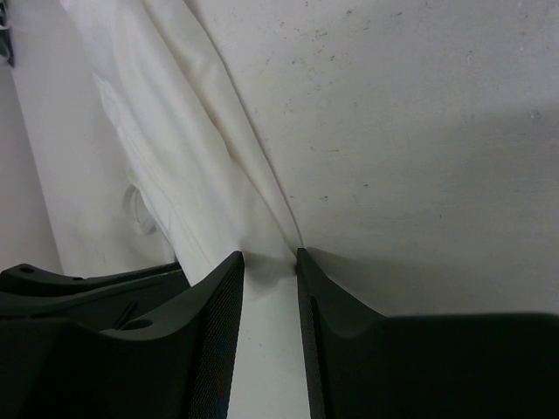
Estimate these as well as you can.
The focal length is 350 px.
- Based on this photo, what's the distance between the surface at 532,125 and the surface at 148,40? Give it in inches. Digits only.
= 6.6
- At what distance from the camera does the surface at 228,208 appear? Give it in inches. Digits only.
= 6.2
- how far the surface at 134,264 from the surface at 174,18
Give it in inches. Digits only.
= 8.9
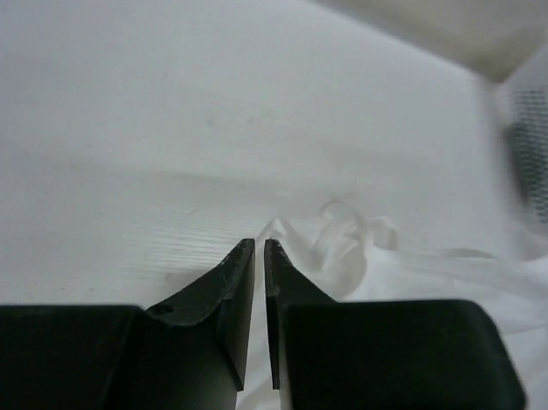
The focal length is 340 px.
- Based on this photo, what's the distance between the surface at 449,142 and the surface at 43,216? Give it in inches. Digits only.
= 18.7
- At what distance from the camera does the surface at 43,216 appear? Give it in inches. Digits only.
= 9.2
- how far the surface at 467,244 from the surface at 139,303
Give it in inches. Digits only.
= 15.3
